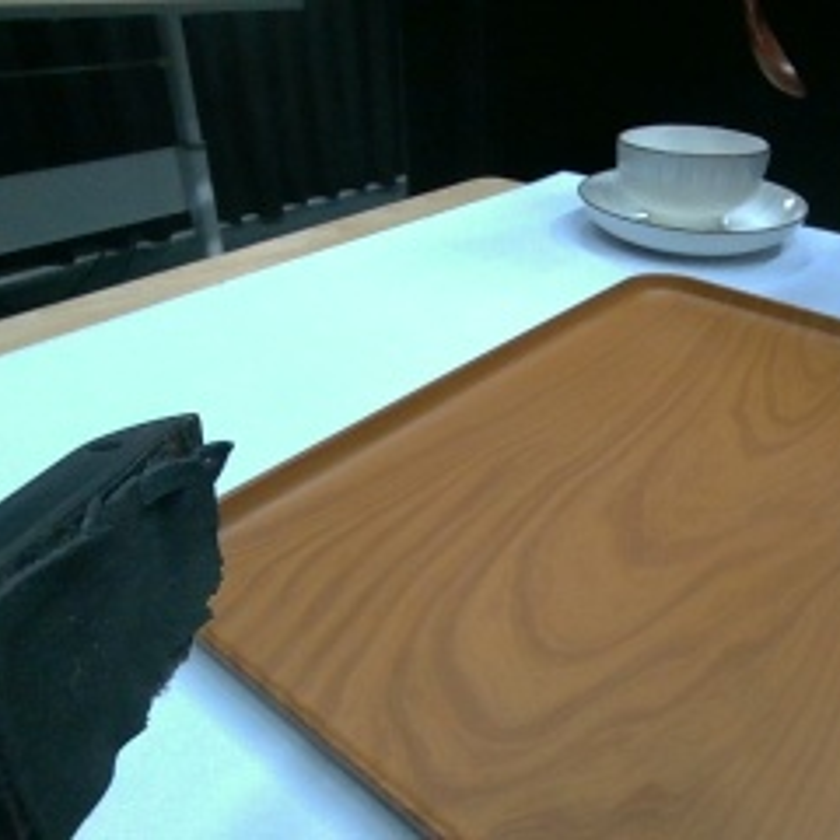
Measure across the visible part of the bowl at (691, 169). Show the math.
True size ~ 10.7 cm
Edges: (617, 176), (761, 176)
Apparent size = 761 - 617 = 144 px
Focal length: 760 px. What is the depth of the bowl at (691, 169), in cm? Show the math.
Distance from the camera = focal length * true size / apparent size = 760 * 10.7 / 144 = 56.5 cm
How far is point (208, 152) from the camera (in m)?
2.357
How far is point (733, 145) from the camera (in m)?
0.619
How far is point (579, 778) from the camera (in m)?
0.210
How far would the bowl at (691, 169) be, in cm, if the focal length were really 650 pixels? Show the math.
Distance from the camera = focal length * true size / apparent size = 650 * 10.7 / 144 = 48.3 cm
